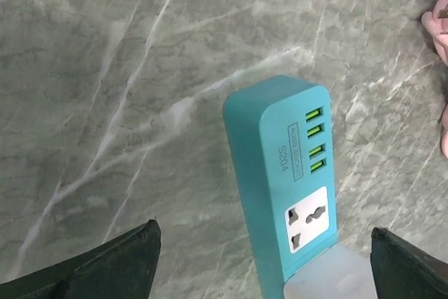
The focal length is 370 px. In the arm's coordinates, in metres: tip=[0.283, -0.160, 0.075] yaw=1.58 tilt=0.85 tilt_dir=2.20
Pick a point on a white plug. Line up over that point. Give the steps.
White plug: pixel (332, 297)
Where the gripper would land: (182, 183)
Gap right in the image ≈ 0.054 m
Gap up in the image ≈ -0.068 m
Image right, in the arm's axes = (cos(yaw), sin(yaw)) = (cos(1.58), sin(1.58)) = (-0.009, 1.000)
Image up, in the arm's axes = (-sin(yaw), cos(yaw)) = (-1.000, -0.009)
Move = gap right * image right + gap up * image up = 0.054 * (-0.009, 1.000) + (-0.068) * (-1.000, -0.009) = (0.068, 0.055) m
Goal = tip + move = (0.283, -0.160) + (0.068, 0.055) = (0.351, -0.105) m
Distance to move = sqrt(0.068^2 + 0.055^2) = 0.087 m
Lined up already (within 0.02 m)? 0.087 >= 0.02, so no
